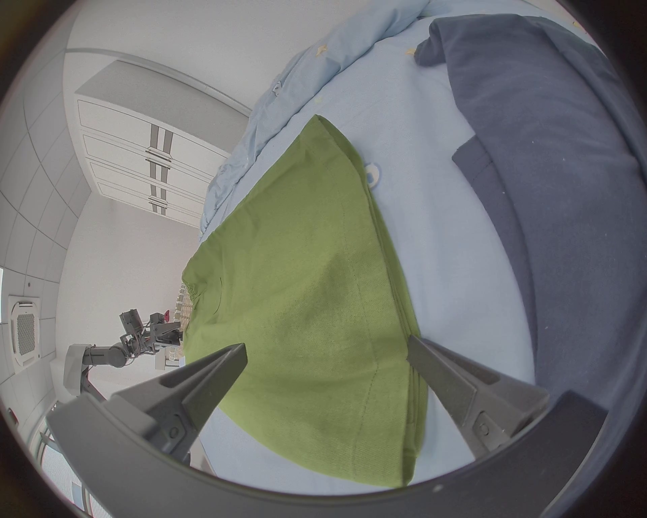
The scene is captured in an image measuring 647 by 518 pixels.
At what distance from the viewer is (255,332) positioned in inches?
5.94

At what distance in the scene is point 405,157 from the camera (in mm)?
107

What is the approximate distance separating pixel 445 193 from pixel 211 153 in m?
1.482

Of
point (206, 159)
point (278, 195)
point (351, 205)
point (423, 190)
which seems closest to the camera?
point (423, 190)

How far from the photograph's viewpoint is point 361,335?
96mm

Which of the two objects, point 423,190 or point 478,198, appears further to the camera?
point 423,190

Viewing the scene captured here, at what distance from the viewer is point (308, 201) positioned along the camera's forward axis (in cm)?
15.2

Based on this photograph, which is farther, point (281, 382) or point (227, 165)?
point (227, 165)

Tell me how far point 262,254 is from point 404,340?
16.0 centimetres

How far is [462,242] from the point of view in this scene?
0.073 meters

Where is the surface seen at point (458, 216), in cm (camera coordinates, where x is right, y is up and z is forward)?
(7.2, 2.3, 7.7)

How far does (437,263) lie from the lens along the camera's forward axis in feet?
0.264

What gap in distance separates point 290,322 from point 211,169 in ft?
5.128

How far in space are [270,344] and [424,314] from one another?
121mm

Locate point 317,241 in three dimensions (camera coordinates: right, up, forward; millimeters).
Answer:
(-4, 14, 138)

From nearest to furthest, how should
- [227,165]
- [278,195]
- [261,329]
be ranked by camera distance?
1. [261,329]
2. [278,195]
3. [227,165]

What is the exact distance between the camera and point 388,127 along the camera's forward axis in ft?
0.411

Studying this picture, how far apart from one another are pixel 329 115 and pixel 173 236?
2825mm

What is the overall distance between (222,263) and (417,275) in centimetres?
27.9

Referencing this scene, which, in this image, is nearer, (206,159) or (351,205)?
(351,205)

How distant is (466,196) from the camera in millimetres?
75

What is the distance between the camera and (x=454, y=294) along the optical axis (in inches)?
2.78

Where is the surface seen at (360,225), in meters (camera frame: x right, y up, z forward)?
(0.025, 0.023, 0.114)
